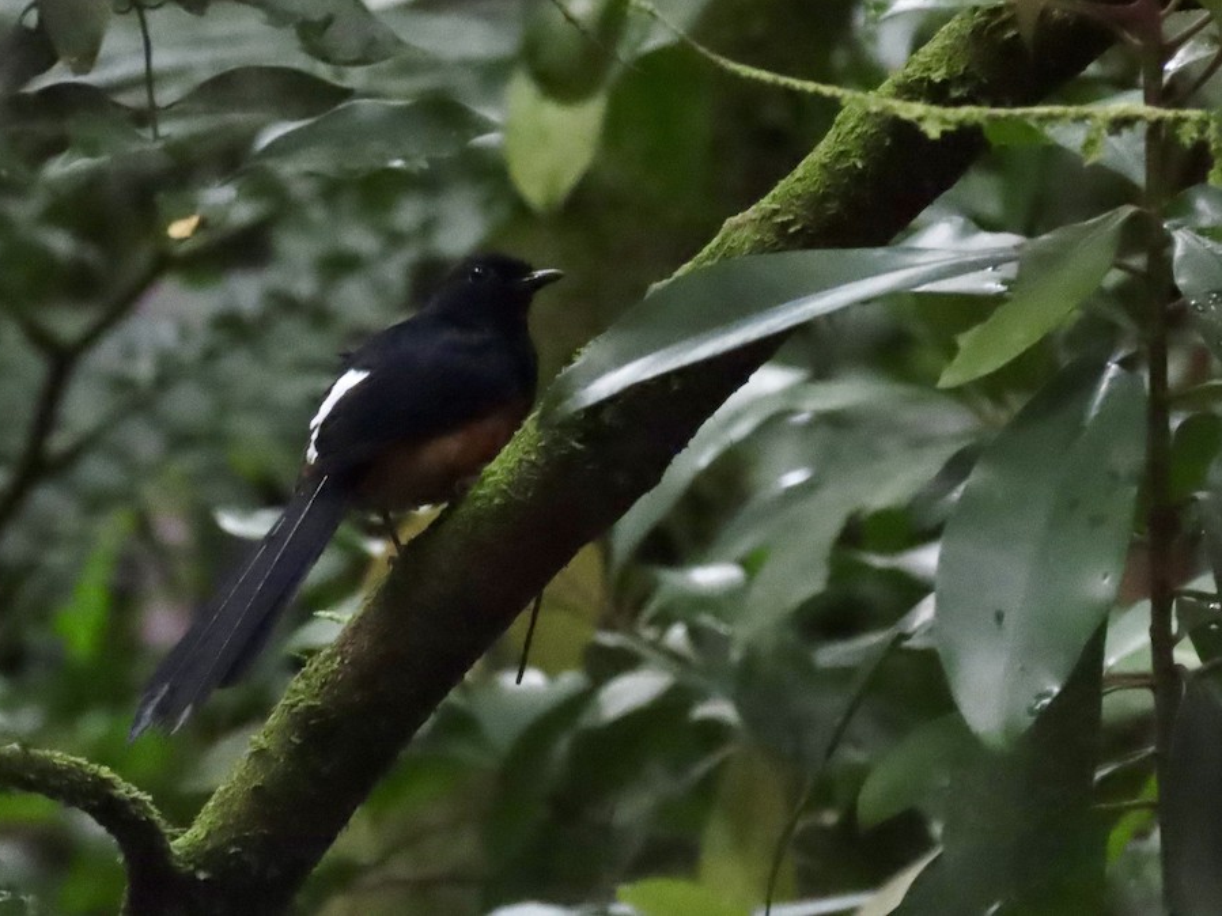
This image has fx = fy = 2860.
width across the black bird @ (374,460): 5.8 centimeters
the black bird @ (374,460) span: 23.7 centimeters
